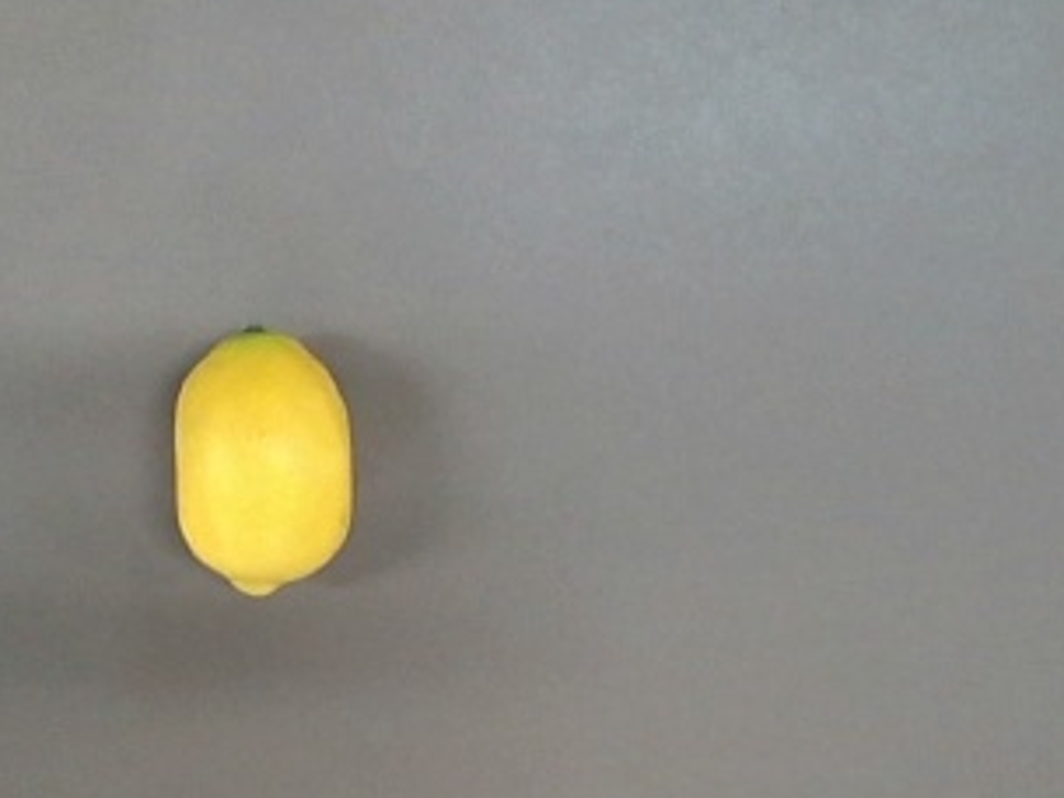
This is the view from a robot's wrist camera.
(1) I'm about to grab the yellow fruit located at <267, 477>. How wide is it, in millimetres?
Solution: 57
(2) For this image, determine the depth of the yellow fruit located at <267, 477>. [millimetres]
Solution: 436
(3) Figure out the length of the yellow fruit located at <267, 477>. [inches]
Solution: 3.5
